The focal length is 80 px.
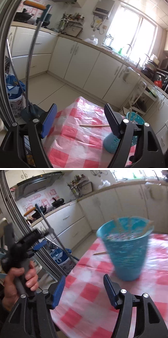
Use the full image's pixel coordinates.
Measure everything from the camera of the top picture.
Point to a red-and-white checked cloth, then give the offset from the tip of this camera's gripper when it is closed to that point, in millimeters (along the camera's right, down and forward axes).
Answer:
[78,135], offset (-13, 159, 121)

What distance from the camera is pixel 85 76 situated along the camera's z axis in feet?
4.075

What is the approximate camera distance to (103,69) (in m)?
1.131

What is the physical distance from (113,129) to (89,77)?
116.3 centimetres

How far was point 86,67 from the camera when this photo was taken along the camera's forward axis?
118.9cm

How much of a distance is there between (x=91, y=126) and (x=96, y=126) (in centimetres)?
2.7

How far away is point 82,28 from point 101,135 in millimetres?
1820

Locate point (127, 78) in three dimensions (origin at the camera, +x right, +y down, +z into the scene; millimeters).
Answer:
(600, -78, 973)

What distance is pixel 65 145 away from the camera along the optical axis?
19.8 cm

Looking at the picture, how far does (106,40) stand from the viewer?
147.4 centimetres

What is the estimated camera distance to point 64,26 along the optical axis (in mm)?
1344

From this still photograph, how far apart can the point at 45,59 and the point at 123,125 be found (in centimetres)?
137.2

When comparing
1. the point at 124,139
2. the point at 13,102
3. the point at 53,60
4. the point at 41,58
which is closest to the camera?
the point at 124,139

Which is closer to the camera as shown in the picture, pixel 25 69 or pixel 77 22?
pixel 25 69

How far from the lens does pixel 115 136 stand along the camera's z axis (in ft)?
0.711

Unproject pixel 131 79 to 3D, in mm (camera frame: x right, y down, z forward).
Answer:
(657, -59, 956)

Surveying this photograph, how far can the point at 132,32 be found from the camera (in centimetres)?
125.3

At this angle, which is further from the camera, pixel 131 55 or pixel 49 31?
pixel 131 55
